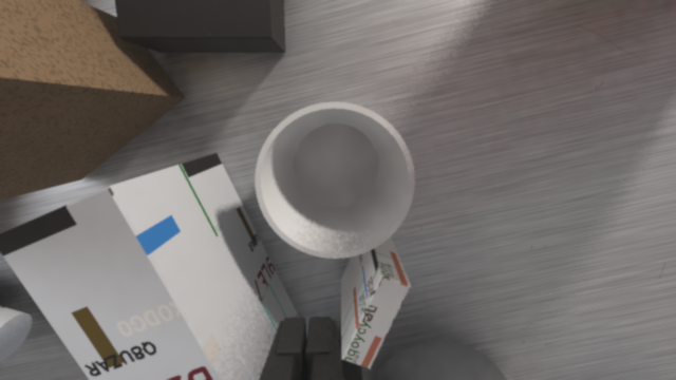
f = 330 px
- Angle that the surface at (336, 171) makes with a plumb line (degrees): 90
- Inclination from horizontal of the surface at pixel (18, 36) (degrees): 90
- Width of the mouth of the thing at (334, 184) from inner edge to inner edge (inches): 2.6
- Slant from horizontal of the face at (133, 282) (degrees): 0
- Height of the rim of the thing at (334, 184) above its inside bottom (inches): 2.1
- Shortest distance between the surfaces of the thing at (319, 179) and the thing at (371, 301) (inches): 0.2
